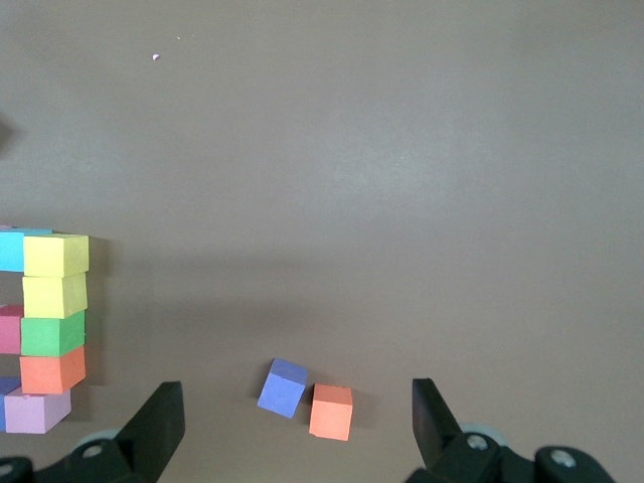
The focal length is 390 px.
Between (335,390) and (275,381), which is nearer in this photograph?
(275,381)

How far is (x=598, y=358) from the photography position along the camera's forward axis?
64.8 centimetres

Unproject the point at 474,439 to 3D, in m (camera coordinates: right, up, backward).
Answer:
(0.041, -0.053, -0.105)

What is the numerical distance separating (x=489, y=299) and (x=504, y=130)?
27.3 cm

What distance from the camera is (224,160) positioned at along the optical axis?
61.8 cm

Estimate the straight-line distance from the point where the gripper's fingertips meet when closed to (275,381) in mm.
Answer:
463

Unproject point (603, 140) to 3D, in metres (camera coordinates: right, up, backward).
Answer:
(0.444, 0.164, -0.613)

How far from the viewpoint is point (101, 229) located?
2.065 ft

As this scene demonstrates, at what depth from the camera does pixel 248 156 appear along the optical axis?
0.617 metres

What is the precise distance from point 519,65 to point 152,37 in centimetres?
57.4

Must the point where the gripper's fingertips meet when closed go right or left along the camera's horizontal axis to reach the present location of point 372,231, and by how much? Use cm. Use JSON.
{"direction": "right", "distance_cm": 8.9}

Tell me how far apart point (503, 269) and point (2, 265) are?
0.771 m

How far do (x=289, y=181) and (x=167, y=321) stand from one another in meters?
0.307

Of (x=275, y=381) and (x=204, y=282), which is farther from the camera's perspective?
(x=204, y=282)

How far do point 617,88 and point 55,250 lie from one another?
891 mm

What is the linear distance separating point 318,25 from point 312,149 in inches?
7.44

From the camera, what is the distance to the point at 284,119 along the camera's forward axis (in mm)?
612

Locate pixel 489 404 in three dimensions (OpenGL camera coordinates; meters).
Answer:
(0.281, -0.273, -0.656)

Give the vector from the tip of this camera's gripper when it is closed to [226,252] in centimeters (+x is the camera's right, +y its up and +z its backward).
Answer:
(-14.7, 4.5, -46.8)

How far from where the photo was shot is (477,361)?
0.649 m

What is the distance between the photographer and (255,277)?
636 mm

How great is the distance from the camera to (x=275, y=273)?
0.635 m

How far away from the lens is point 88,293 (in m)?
0.640

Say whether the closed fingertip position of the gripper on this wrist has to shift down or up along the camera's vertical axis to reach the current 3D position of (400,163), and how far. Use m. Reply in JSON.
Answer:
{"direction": "up", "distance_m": 0.186}
